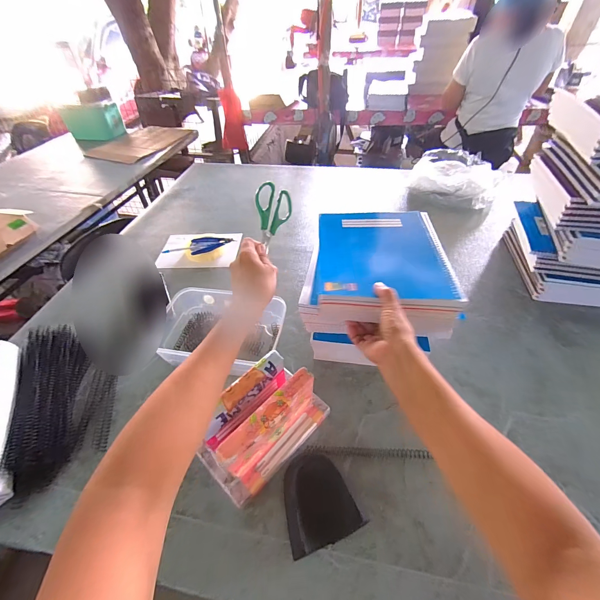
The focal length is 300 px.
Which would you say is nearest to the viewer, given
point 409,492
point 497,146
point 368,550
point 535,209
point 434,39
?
point 368,550

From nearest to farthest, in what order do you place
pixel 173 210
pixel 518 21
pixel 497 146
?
pixel 173 210
pixel 518 21
pixel 497 146

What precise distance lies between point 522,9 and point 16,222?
6.799ft

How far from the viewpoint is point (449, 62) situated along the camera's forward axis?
1.989 metres

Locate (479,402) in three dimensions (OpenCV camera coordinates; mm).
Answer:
(295, 168, 491)

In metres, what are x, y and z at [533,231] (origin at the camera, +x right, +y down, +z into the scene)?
(0.515, -0.151, 0.659)

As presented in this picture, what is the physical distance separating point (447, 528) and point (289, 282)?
0.510 m

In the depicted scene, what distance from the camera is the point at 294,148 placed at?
1.646 metres

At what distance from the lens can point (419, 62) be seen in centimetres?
197.2

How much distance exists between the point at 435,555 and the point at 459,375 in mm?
268

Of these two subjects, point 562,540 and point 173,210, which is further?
point 173,210

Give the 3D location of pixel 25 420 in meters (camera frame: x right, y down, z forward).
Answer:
(-0.435, 0.191, 0.475)

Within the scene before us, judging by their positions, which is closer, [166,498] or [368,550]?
[166,498]

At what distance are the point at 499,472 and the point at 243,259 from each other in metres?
0.338

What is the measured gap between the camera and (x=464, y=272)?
0.715 m

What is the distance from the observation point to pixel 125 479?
0.733ft

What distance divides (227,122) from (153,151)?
495 millimetres

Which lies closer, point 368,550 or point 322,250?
point 368,550

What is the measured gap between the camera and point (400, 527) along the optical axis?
0.388 m

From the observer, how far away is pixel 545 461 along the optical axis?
16.94 inches

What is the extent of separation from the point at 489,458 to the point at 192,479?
1.276 feet

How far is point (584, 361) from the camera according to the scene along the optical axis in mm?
526

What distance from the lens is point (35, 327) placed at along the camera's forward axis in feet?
2.029
